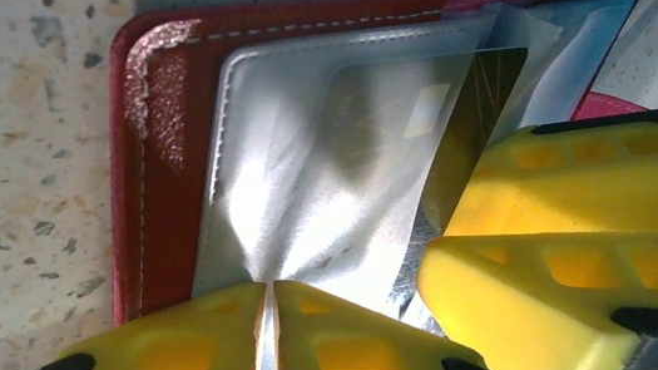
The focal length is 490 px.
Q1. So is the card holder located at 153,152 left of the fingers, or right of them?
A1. left

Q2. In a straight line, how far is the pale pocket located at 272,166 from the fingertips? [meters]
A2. 0.032 meters

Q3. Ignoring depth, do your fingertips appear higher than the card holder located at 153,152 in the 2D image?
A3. no

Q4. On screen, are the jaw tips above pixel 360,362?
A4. yes

